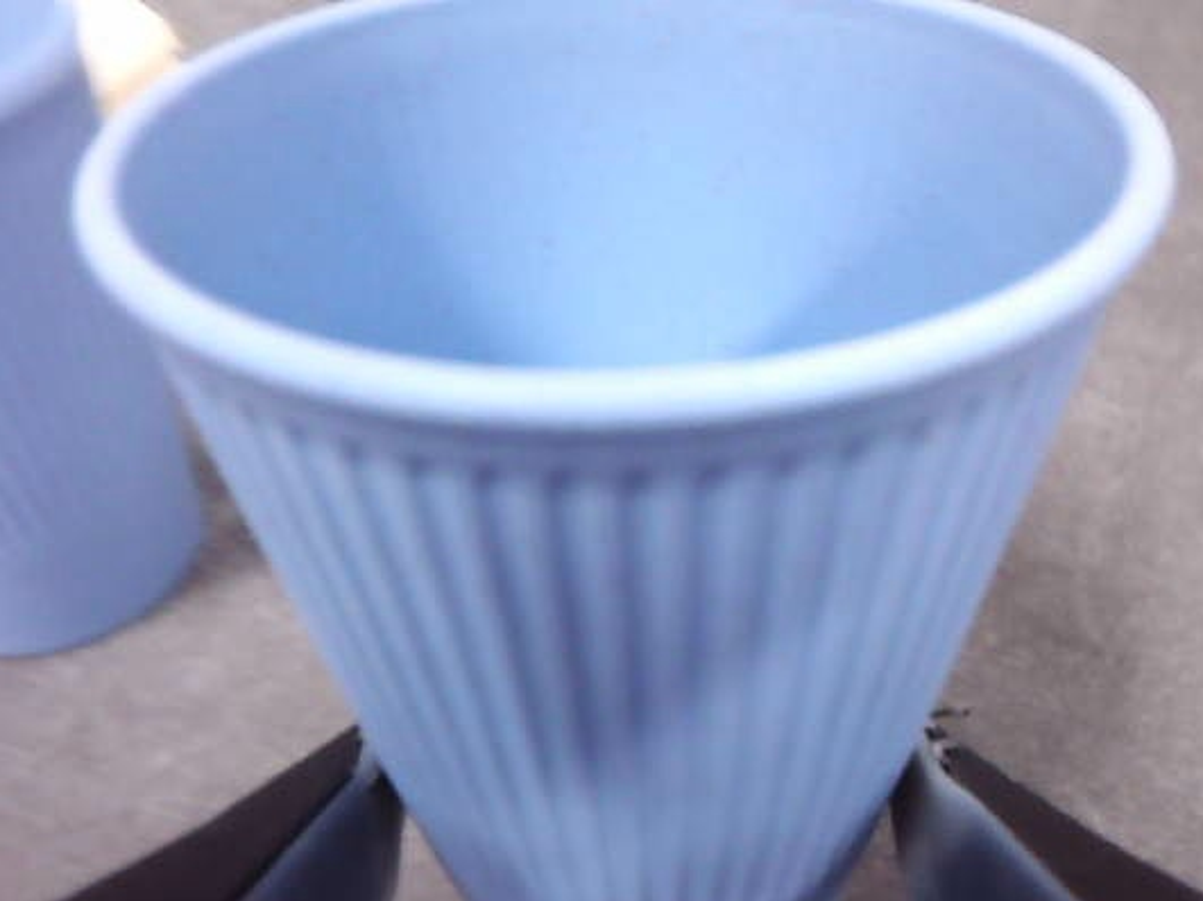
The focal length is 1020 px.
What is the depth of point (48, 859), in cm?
17.6
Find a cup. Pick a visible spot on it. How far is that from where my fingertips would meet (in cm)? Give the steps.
Where the fingertips would meet: pixel (651, 736), depth ≈ 13.4 cm
Cup: pixel (626, 345), depth ≈ 11.9 cm
Ahead = object depth − fingertip depth = 11.9 − 13.4 = -1.5 cm
Right of the fingertips ≈ -0.3 cm
Down from the fingertips ≈ -4.9 cm
Total distance = √(ahead² + right² + down²) = √((-1.5)² + (-0.3)² + (-4.9)²) = 5.1 cm
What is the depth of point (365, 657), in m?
0.076
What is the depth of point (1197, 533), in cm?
22.6
